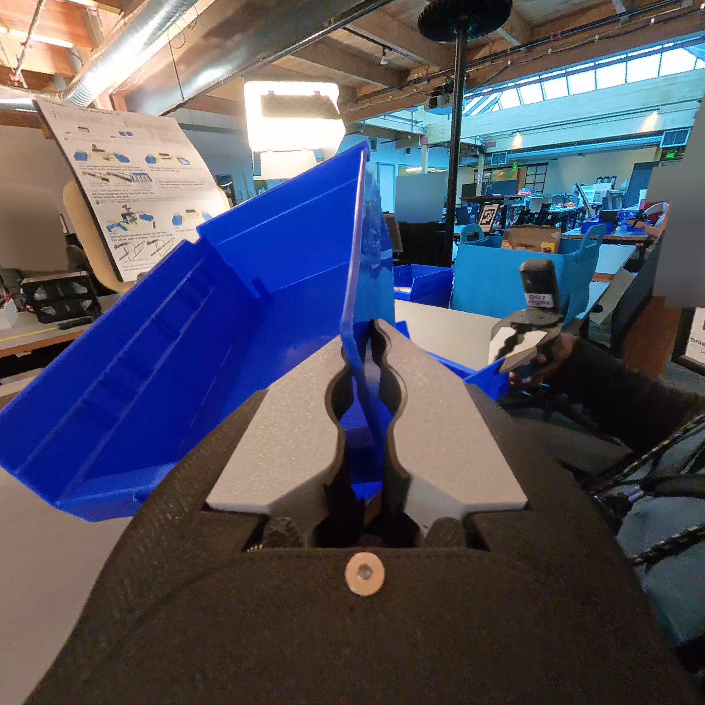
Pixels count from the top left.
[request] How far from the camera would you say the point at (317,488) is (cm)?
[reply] Roughly 6.9cm
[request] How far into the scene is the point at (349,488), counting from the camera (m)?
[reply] Roughly 0.085m
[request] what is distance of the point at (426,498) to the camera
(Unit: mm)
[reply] Roughly 66mm
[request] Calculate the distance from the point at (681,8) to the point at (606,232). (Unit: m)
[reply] Roughly 3.247m
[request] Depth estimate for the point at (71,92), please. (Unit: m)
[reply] Roughly 4.765m
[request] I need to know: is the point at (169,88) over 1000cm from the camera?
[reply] No
